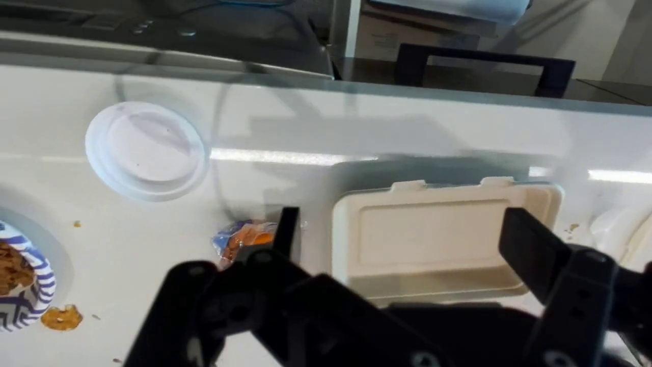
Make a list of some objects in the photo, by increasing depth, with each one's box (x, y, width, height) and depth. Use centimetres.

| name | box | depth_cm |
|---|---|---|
| white plastic lid | [86, 101, 122, 100] | 32.7 |
| orange snack packet | [212, 220, 65, 50] | 35.1 |
| blue patterned paper bowl | [0, 221, 56, 111] | 36.9 |
| brown food piece | [0, 242, 35, 54] | 37.0 |
| white plastic lid | [332, 177, 230, 123] | 39.9 |
| brown food piece | [41, 305, 42, 26] | 41.5 |
| cardboard box | [355, 14, 125, 53] | 63.0 |

